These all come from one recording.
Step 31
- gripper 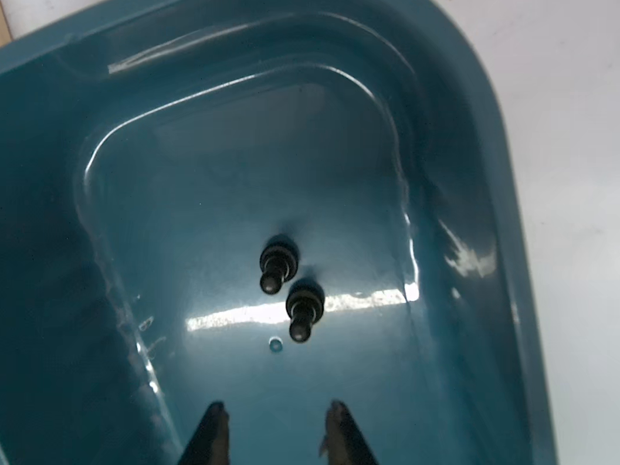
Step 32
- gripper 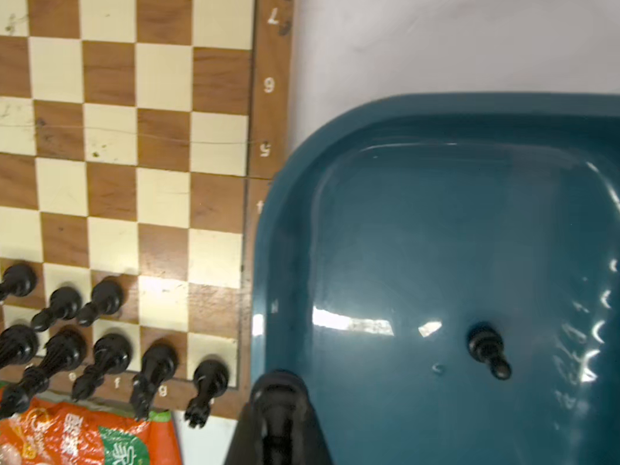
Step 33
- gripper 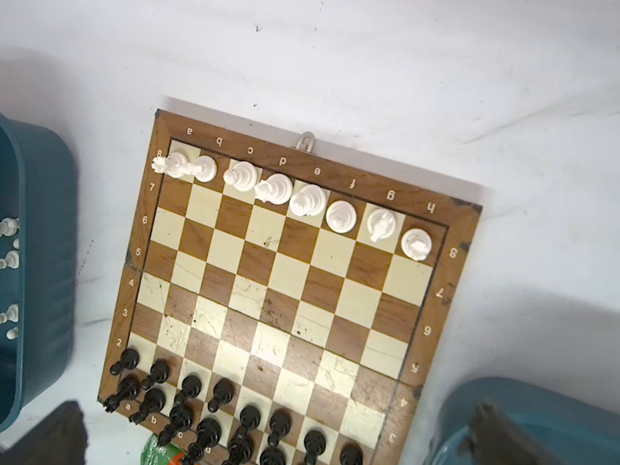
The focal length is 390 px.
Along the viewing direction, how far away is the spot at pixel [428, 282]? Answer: 10.5 inches
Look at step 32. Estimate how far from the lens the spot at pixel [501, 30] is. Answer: 6.5 inches
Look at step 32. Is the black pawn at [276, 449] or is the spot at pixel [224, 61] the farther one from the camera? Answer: The spot at pixel [224, 61]
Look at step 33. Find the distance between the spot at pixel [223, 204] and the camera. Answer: 11.3 inches
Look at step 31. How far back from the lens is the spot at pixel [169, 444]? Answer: 7.5 inches
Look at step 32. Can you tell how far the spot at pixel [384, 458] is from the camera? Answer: 8.8 inches
